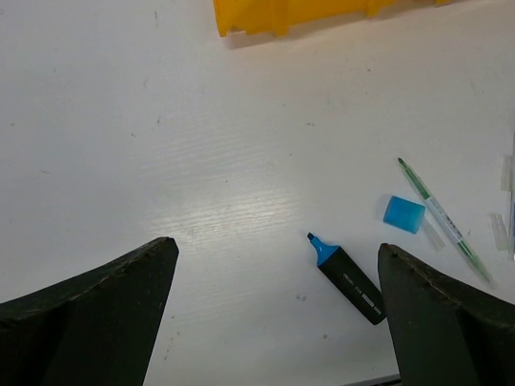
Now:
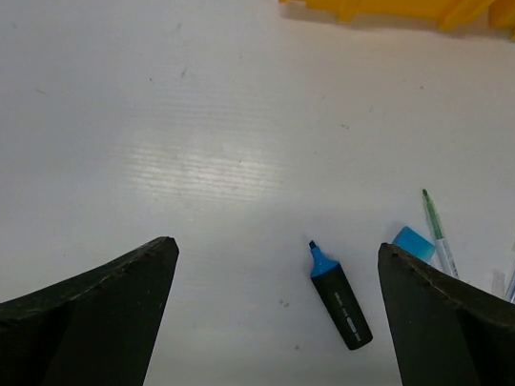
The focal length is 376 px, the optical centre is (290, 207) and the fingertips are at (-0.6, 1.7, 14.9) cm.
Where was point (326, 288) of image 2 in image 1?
[334, 272]
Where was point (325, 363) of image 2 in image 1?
[355, 343]
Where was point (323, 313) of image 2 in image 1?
[338, 296]
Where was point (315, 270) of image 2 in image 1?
[319, 258]
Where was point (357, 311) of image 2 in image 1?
[369, 285]
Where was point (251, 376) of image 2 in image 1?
[291, 375]
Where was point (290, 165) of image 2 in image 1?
[271, 172]
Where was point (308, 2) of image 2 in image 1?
[247, 30]
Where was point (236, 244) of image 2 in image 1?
[243, 255]
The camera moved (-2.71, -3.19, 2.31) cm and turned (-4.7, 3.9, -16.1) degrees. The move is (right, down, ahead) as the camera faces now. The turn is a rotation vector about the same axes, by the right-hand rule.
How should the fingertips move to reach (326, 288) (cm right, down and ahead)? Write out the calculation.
Match in image 1: (334, 272)
Lens distortion: small
Corrected for the turn = (334, 272) rotated by (4.7, -3.9, 16.1) degrees = (293, 247)
Parallax in y = 247 - 288 = -41 px
Pixels from centre = 247 - 207 = 40 px
Depth = (focal length * move down - pixels from centre * move ahead) / parallax = (376 * (-3.19) - 40 * 2.31) / (-41) = (-1199.44 - 92.4) / (-41) = -1291.84 / (-41) = 31.5 cm
Right of the camera = (x - centre x) * depth / focal length = (326 - 290) * 31.5 / 376 = 3.0 cm
Down from the camera = (y - centre y) * depth / focal length = (288 - 207) * 31.5 / 376 = 6.8 cm
Offset = (right, down, depth) - fingertips = (3.0, 6.8, 31.5) - (-0.6, 1.7, 14.9) = (3.6, 5.1, 16.6) cm
Between the fingers? no
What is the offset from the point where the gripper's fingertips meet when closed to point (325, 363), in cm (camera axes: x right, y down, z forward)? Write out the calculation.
Match in image 1: (355, 343)
Lens distortion: small
Corrected for the turn = (355, 343) rotated by (4.7, -3.9, 16.1) degrees = (293, 317)
Parallax in y = 317 - 363 = -46 px
Pixels from centre = 317 - 207 = 110 px
Depth = (focal length * move down - pixels from centre * move ahead) / parallax = (376 * (-3.19) - 110 * 2.31) / (-46) = (-1199.44 - 254.1) / (-46) = -1453.54 / (-46) = 31.6 cm
Right of the camera = (x - centre x) * depth / focal length = (325 - 290) * 31.6 / 376 = 2.9 cm
Down from the camera = (y - centre y) * depth / focal length = (363 - 207) * 31.6 / 376 = 13.1 cm
Offset = (right, down, depth) - fingertips = (2.9, 13.1, 31.6) - (-0.6, 1.7, 14.9) = (3.5, 11.4, 16.7) cm
Between the fingers? no
